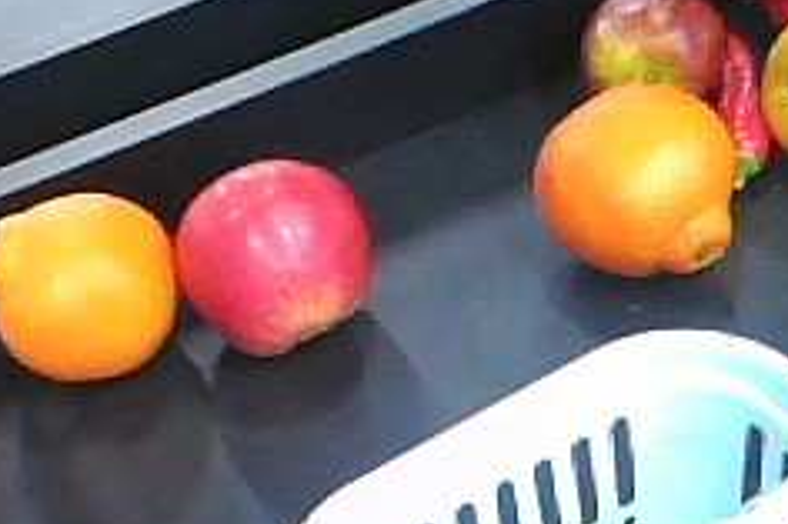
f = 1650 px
<question>Quick one: is the bright red apple at pixel <275, 241> under 2.8 in wide? True or false?</question>
<answer>false</answer>
<question>Could you estimate how far the bright red apple at pixel <275, 241> is from the camera?</question>
<answer>about 29.7 in</answer>
<question>Between the basket at pixel <676, 488> and the bright red apple at pixel <275, 241>, how far is it?</question>
<answer>about 9.2 in</answer>
